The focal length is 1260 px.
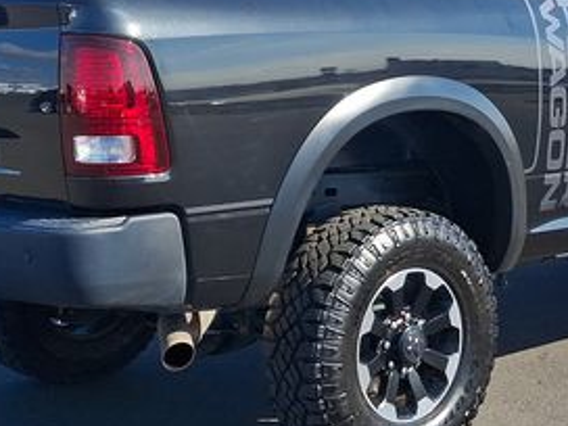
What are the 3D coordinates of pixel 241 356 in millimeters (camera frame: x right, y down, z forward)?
(-184, 622, 5633)

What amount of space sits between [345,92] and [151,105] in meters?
0.67

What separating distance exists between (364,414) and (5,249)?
3.82 feet

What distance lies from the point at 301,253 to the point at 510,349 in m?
1.93

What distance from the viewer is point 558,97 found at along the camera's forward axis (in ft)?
14.1

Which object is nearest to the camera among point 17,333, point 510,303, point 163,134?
point 163,134

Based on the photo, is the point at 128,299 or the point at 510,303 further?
the point at 510,303

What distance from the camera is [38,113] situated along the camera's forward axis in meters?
3.44

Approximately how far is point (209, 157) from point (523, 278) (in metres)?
3.89

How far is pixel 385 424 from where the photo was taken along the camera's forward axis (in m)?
3.91

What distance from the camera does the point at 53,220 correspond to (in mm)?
3433

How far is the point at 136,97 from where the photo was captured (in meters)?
3.33

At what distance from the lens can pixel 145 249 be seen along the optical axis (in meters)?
3.39

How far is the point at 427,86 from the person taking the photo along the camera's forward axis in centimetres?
389

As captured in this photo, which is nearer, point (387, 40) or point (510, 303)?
point (387, 40)

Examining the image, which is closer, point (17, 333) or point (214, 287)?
point (214, 287)

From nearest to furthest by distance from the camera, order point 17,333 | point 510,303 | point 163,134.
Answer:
point 163,134
point 17,333
point 510,303

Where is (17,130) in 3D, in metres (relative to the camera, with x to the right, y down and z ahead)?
(-0.73, -0.23, 3.51)

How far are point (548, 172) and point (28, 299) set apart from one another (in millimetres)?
1849

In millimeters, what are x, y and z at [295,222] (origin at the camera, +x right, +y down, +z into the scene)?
(34, 26, 3706)

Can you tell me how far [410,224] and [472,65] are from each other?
56 centimetres

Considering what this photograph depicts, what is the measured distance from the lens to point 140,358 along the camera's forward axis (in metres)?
5.66

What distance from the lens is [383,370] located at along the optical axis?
3.99 m
